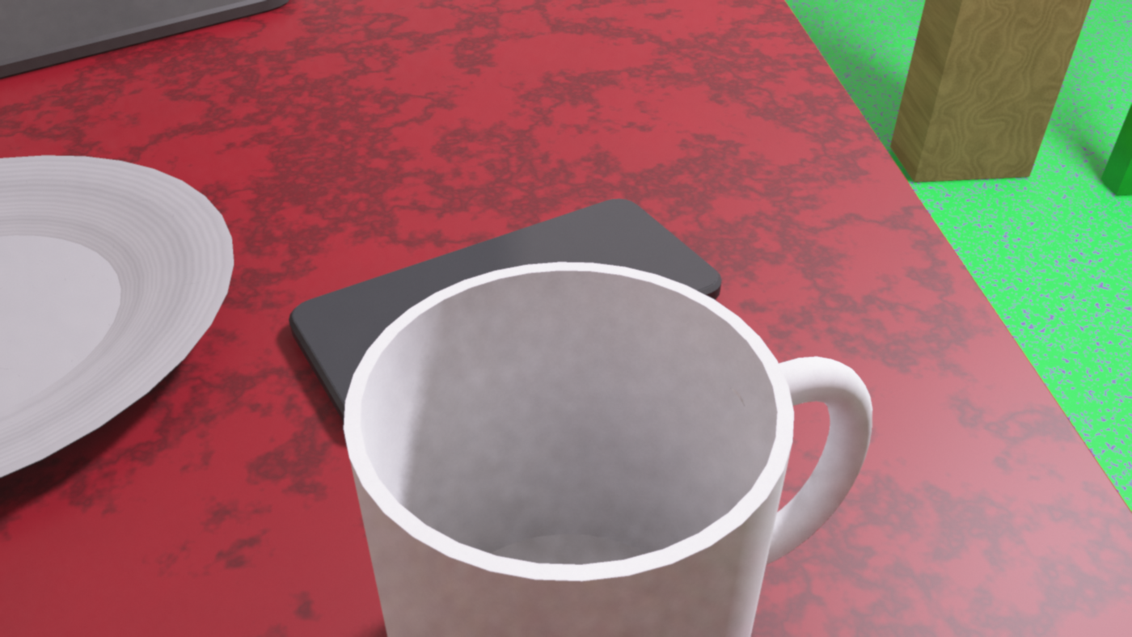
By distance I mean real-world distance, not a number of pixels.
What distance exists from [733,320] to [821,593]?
0.10m

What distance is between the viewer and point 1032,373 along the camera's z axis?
337 mm

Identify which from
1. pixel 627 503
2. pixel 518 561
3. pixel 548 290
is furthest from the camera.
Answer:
pixel 627 503

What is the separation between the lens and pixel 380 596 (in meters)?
0.20

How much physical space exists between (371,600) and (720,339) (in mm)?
127

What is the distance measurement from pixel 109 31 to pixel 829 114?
1.299ft

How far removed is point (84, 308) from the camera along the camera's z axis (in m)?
0.36

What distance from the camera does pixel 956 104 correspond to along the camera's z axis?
1770 mm

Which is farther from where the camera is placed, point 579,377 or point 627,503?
point 627,503

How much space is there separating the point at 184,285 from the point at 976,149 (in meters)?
1.77

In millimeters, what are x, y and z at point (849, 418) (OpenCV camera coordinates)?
(66, 23, 224)

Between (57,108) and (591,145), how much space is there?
0.896ft

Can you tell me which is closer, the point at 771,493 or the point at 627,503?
the point at 771,493

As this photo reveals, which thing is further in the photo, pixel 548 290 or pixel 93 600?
pixel 93 600

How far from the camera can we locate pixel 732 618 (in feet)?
0.61

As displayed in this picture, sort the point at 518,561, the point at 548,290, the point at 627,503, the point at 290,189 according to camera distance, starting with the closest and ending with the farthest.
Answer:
the point at 518,561 → the point at 548,290 → the point at 627,503 → the point at 290,189

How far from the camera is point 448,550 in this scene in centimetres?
15.9

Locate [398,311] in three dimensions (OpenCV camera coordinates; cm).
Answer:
(-6.1, -0.2, 35.1)

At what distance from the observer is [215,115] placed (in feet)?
1.59

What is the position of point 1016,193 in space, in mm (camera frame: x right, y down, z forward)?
(862, -239, 1845)

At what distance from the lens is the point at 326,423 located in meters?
0.32

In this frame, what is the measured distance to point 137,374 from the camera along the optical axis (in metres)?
0.32
